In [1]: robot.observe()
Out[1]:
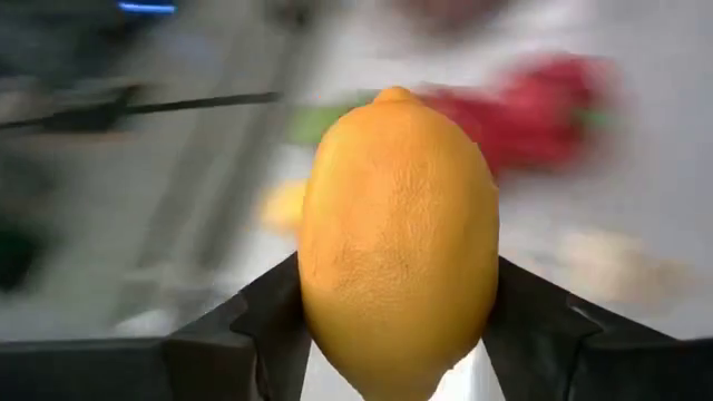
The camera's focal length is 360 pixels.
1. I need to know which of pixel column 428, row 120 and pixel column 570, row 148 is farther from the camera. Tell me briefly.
pixel column 570, row 148
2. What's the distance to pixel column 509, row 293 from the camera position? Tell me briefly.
Approximately 3.2 in.
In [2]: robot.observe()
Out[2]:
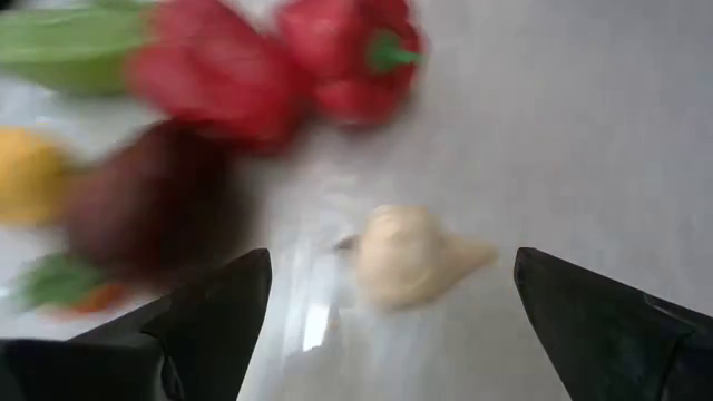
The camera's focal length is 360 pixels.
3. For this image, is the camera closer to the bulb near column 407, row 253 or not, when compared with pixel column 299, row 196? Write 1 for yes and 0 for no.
1
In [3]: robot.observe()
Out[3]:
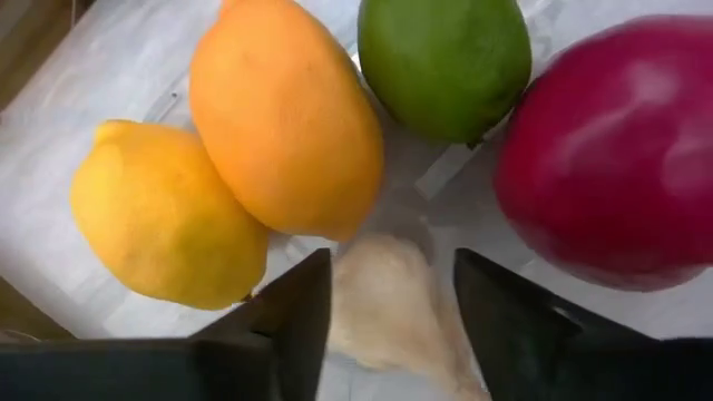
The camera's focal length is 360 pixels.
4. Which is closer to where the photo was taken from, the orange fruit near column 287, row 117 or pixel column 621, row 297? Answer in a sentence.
I'd say the orange fruit near column 287, row 117.
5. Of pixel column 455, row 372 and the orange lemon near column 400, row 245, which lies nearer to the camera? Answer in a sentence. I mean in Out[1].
That's the orange lemon near column 400, row 245.
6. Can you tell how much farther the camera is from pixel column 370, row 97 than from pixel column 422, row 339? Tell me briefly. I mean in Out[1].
Looks like 9.4 in.
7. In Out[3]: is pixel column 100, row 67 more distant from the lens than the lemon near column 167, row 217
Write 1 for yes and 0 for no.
1
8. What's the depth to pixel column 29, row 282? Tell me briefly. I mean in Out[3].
About 7.1 in.
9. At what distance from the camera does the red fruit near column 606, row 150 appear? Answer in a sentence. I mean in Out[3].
I'd estimate 3.1 in.
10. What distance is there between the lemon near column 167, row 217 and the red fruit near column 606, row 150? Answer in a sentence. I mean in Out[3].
My estimate is 4.4 in.
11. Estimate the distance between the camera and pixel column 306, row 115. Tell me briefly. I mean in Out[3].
Approximately 3.4 in.
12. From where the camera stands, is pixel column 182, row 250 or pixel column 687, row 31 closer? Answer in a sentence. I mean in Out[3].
I'd say pixel column 687, row 31.
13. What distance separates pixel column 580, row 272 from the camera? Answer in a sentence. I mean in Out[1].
Pixel column 580, row 272 sits about 8.8 in away.
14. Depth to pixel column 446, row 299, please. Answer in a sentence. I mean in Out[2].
Pixel column 446, row 299 sits about 6.8 in away.
